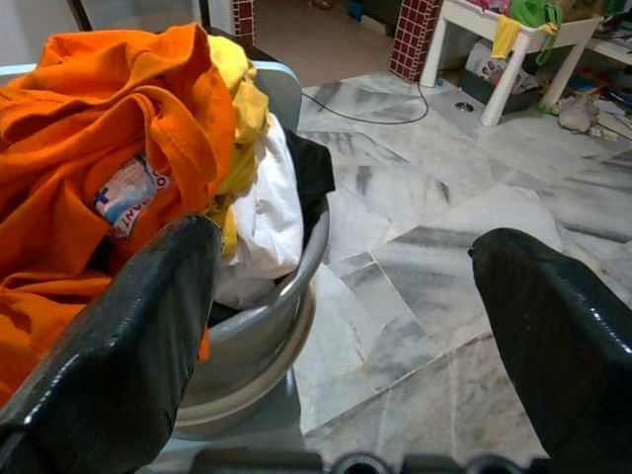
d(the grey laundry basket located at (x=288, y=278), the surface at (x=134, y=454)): 27.4 cm.
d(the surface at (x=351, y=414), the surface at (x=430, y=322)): 31.2 cm.
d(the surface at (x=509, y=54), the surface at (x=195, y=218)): 177.6 cm.
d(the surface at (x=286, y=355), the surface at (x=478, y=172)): 123.0 cm.
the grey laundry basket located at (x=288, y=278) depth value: 34.0 cm.
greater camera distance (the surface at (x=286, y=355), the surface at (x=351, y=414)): The surface at (x=351, y=414).
